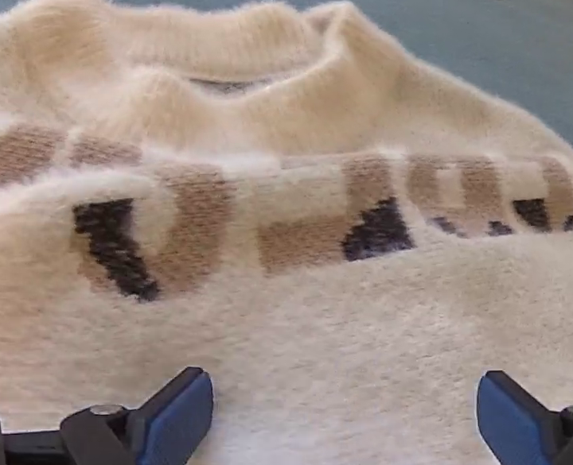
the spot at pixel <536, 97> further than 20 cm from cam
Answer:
yes
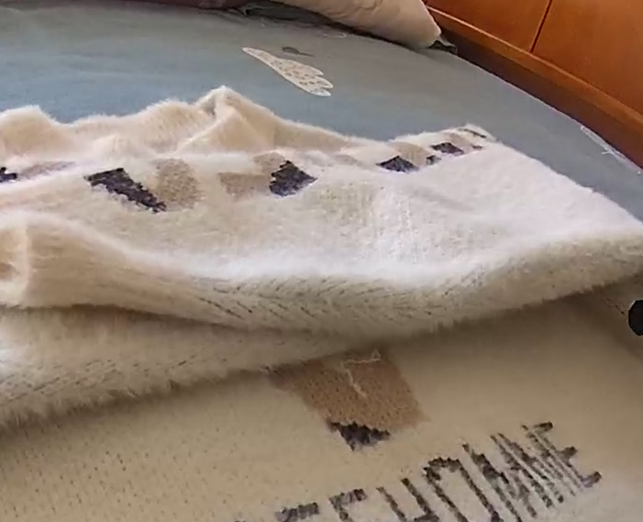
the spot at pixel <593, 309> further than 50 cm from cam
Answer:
no
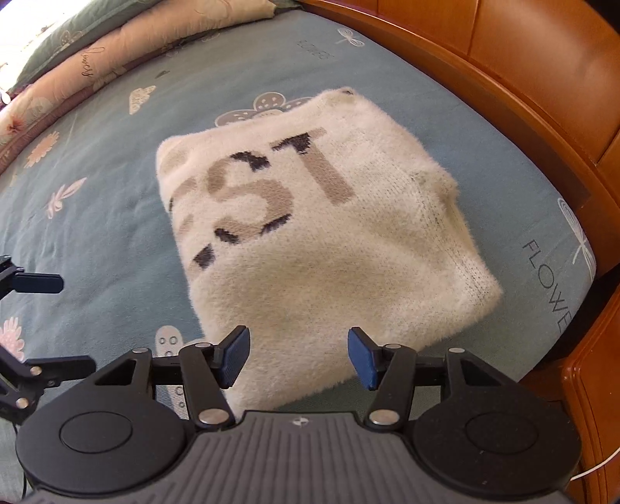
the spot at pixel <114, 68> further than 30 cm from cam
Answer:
yes
